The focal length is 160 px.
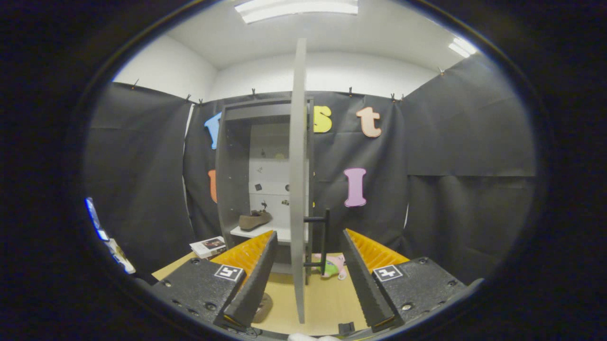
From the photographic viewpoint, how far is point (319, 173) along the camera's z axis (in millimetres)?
403

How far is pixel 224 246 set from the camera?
310 millimetres

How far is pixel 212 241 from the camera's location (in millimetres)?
319
